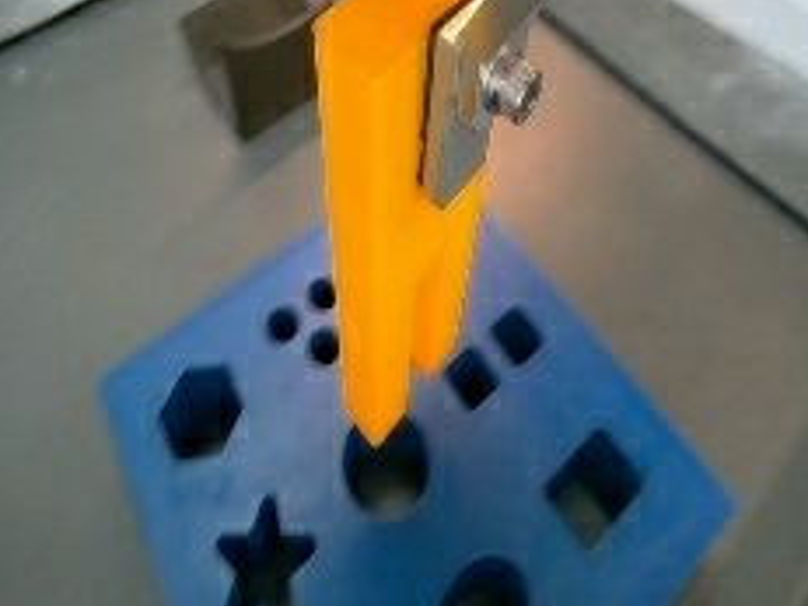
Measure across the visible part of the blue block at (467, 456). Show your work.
True size ≈ 27.0 cm
Edge pixels: (128, 478), (683, 443)
Apparent size = √((683 − 128)² + (478 − 443)²) = 556 px
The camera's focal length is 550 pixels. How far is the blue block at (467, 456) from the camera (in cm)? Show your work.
Depth = focal length × true size / apparent size = 550 × 27.0 / 556 = 26.7 cm
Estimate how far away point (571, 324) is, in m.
0.298
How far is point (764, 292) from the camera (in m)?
0.364
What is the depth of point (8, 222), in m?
0.410
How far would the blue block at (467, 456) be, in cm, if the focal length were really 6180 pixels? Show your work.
Depth = focal length × true size / apparent size = 6180 × 27.0 / 556 = 300.1 cm
